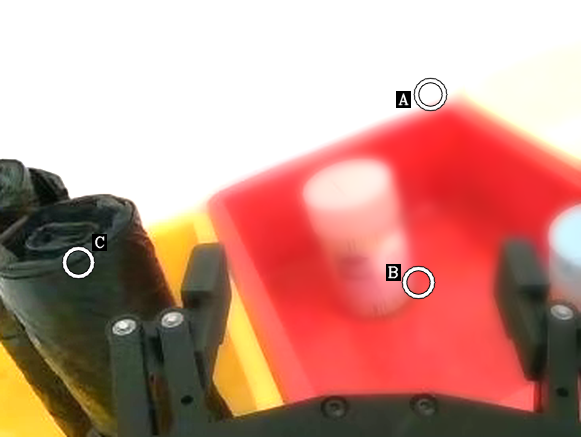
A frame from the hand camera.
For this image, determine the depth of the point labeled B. Looks like 40.6 cm.
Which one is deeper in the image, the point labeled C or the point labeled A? I think the point labeled A.
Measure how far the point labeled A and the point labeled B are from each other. They're about 14.1 cm apart.
